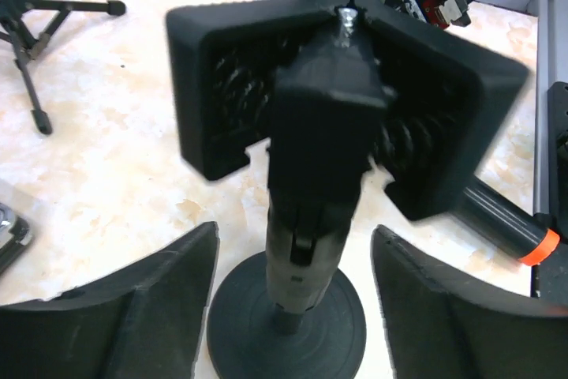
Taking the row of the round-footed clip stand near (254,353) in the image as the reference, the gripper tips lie above it.
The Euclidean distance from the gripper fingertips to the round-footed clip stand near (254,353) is 113 mm.
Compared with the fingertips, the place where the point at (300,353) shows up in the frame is lower.
